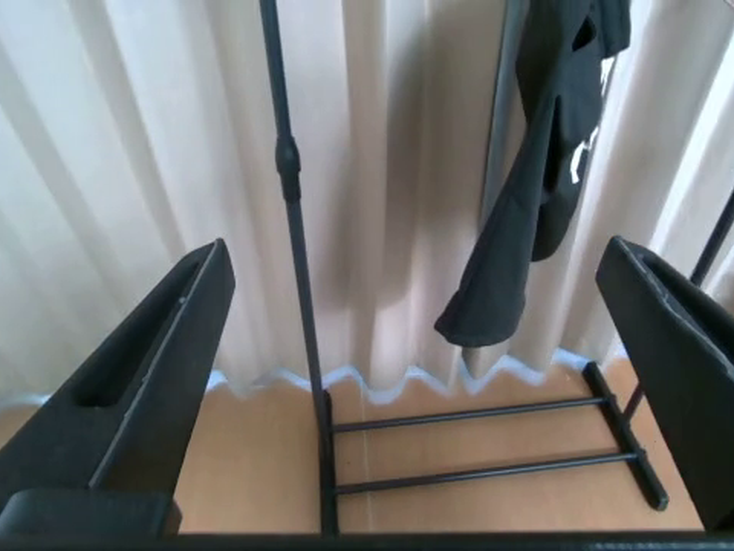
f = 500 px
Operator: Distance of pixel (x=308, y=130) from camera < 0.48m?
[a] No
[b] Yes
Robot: a
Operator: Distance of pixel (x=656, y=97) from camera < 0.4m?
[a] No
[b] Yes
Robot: a
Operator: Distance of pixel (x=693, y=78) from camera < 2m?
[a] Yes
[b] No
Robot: a
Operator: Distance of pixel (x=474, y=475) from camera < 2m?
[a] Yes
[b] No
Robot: a
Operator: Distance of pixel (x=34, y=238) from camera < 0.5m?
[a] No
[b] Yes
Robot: a
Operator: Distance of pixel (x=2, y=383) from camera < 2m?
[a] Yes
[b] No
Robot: a
